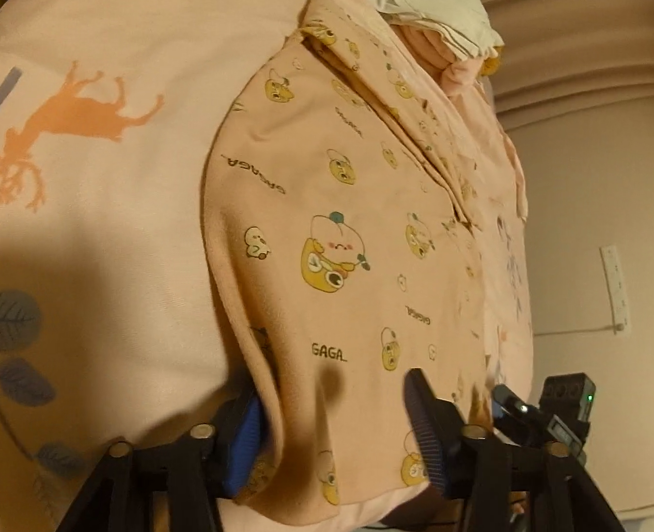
which nearer the spot at pixel (204,396) or the spot at pixel (548,424) ... spot at pixel (204,396)
camera proximity the spot at pixel (264,501) vs the spot at pixel (537,182) ... spot at pixel (264,501)
camera-to-spot at pixel (266,271) distance (centimeters) ... 11.3
larger camera distance the spot at pixel (253,497) or the spot at pixel (347,149) ... spot at pixel (347,149)
range the spot at pixel (266,271) to the spot at pixel (264,501) (centimeters) ... 9.2
